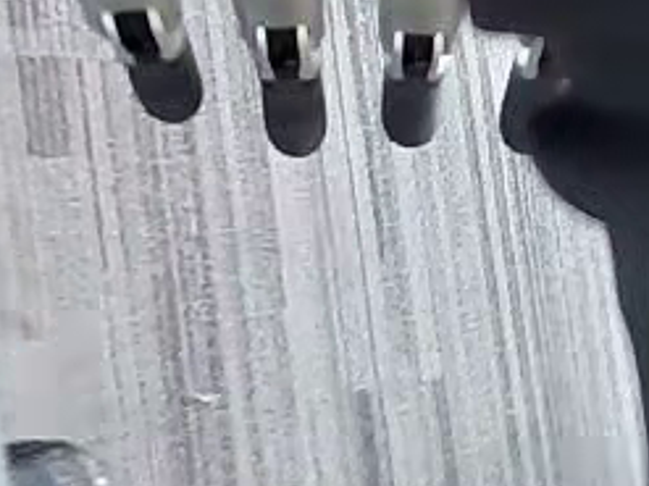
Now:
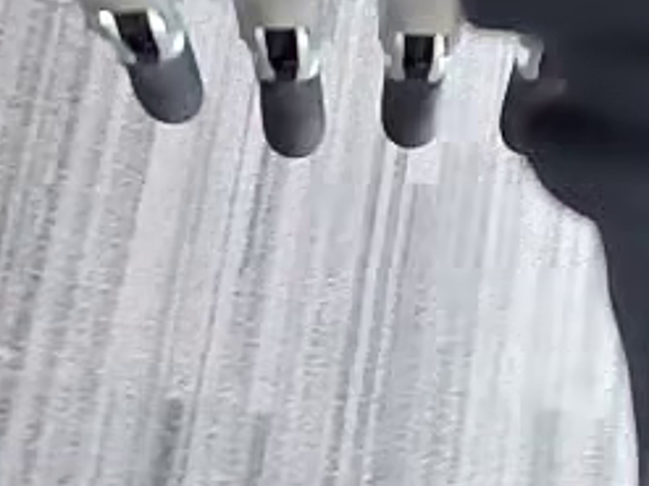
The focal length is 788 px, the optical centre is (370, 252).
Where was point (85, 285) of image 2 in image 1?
[255, 315]
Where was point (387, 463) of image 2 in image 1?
[555, 389]
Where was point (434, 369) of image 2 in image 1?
[572, 291]
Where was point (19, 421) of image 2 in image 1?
[243, 452]
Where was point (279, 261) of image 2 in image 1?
[411, 238]
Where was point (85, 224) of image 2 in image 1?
[238, 262]
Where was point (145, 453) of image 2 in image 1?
[353, 445]
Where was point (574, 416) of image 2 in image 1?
out of view
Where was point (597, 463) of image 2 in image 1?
out of view
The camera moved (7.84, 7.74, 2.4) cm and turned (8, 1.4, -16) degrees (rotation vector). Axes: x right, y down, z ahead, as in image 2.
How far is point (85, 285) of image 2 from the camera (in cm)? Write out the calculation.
Same point in image 1: (255, 315)
Lens distortion: small
With the camera's turn undone = (255, 315) rotated by (-8, -1.4, 16) degrees = (204, 389)
Parallax in x = 204 - 85 = 119 px
Pixels from centre = 204 - 370 = -166 px
Depth = (focal length * move right - pixels from centre * move ahead) / parallax = (788 * 7.84 - (-166) * 2.4) / 119 = (6177.92 - (-398.4)) / 119 = 6576.32 / 119 = 55.3 cm
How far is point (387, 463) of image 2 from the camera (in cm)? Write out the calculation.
Same point in image 1: (555, 389)
Lens distortion: small
With the camera's turn undone = (555, 389) rotated by (-8, -1.4, 16) degrees = (480, 549)
Parallax in x = 480 - 387 = 93 px
Pixels from centre = 480 - 370 = 110 px
Depth = (focal length * move right - pixels from centre * move ahead) / parallax = (788 * 7.84 - 110 * 2.4) / 93 = (6177.92 - 264) / 93 = 5913.92 / 93 = 63.6 cm
